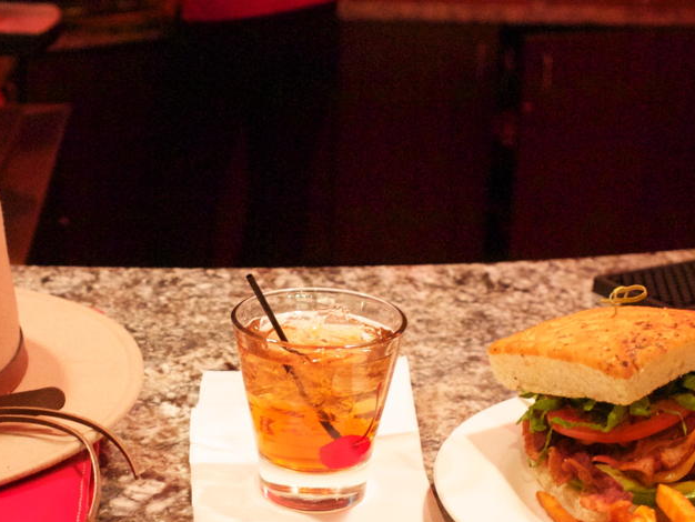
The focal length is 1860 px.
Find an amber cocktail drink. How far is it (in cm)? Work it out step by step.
Pixel: (316, 390)
Edge pixels: (311, 510), (322, 288)
Apparent size = √((322 - 311)² + (510 - 288)²) = 222 px
True size ≈ 10.7 cm
Distance = focal length × true size / apparent size = 1860 × 10.7 / 222 = 89.6 cm
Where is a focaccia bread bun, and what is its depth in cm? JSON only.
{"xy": [616, 351], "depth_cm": 87.3}
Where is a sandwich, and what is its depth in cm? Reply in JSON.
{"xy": [622, 401], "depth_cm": 87.1}
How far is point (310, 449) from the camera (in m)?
0.904
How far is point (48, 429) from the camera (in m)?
0.899
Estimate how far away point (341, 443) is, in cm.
89.8
